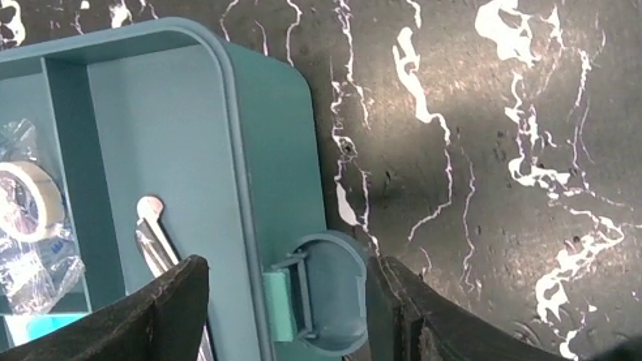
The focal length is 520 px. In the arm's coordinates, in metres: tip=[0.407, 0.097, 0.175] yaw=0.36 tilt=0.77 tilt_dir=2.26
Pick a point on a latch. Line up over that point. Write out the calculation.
Latch: pixel (326, 293)
Where the gripper would land: (328, 231)
Error right in the image ≈ -0.001 m
Error up in the image ≈ -0.025 m
Image right, in the arm's axes = (cos(yaw), sin(yaw)) = (cos(0.36), sin(0.36)) = (0.936, 0.352)
Image up, in the arm's axes = (-sin(yaw), cos(yaw)) = (-0.352, 0.936)
Move = error right * image right + error up * image up = -0.001 * (0.936, 0.352) + (-0.025) * (-0.352, 0.936) = (0.008, -0.024) m
New position = tip + move = (0.407, 0.097) + (0.008, -0.024) = (0.415, 0.073) m
Distance to move = sqrt(0.008^2 + (-0.024)^2) = 0.025 m
Lined up before the move (within 0.02 m)? 0.025 >= 0.02, so no
